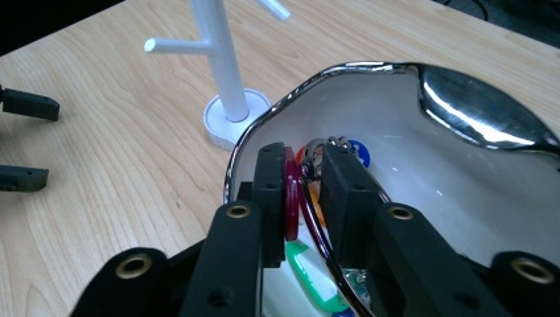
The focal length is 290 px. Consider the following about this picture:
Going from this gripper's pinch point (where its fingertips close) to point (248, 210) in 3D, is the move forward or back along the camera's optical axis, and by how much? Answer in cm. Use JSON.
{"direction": "back", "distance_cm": 4.2}

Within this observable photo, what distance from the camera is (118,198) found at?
0.224 meters

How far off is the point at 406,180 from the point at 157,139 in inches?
7.99

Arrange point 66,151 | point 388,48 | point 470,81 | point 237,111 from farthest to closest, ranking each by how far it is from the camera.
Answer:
point 388,48 → point 66,151 → point 237,111 → point 470,81

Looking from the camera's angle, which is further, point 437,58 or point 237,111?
point 437,58

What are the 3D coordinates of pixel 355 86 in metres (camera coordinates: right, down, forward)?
(0.036, -0.034, 0.134)

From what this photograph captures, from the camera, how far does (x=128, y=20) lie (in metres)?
0.369

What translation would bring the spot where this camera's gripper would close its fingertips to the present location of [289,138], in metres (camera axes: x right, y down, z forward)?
(-0.003, -0.017, 0.039)

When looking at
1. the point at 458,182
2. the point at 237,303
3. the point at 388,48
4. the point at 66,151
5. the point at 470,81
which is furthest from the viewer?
the point at 388,48

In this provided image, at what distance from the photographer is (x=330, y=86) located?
13.5 cm

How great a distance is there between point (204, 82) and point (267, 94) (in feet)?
0.226

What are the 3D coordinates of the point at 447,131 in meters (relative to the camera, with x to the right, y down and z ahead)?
(0.054, -0.009, 0.092)

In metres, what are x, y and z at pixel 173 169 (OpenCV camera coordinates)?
(-0.086, 0.009, 0.234)

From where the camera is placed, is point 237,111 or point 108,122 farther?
point 108,122

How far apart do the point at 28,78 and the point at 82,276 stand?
0.260 metres

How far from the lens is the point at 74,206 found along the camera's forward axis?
0.224 metres

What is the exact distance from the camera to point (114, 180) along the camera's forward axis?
233mm

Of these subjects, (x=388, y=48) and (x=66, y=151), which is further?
(x=388, y=48)

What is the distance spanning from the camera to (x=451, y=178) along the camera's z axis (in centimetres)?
14.3

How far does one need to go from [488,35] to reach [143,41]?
1.231 ft

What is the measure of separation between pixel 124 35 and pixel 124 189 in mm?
226

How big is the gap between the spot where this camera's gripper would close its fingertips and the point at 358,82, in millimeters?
53

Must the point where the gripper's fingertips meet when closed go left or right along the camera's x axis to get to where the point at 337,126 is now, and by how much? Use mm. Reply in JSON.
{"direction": "right", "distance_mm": 24}

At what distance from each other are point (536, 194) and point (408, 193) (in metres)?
0.065

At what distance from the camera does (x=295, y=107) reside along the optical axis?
0.143 metres

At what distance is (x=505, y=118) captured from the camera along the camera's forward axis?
8.8 cm

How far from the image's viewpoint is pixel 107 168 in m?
0.241
